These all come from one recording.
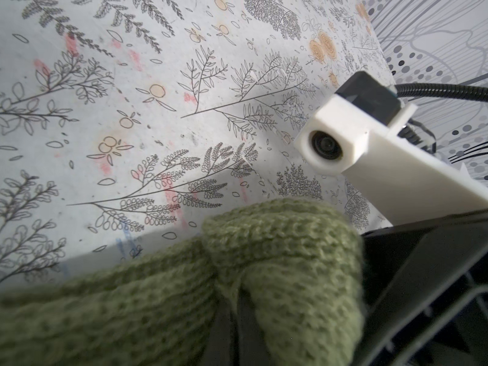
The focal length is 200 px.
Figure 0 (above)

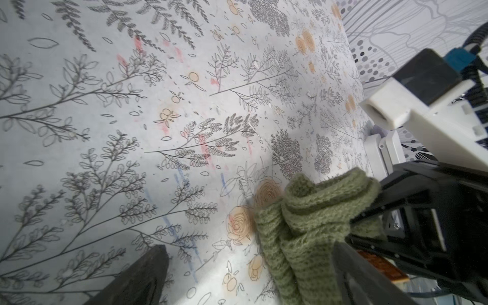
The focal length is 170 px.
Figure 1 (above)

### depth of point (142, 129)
114 millimetres

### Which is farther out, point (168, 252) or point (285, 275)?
point (285, 275)

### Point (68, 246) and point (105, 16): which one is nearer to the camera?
point (68, 246)

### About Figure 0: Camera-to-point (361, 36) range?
397 millimetres

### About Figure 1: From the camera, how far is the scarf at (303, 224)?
126 millimetres

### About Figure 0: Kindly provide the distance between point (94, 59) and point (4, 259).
90 millimetres

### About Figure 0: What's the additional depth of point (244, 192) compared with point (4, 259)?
71 millimetres

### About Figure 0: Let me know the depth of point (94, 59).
100 millimetres

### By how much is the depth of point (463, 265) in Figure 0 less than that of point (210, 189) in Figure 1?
70 millimetres

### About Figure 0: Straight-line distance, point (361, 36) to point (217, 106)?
404 millimetres

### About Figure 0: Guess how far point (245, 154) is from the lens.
148 millimetres

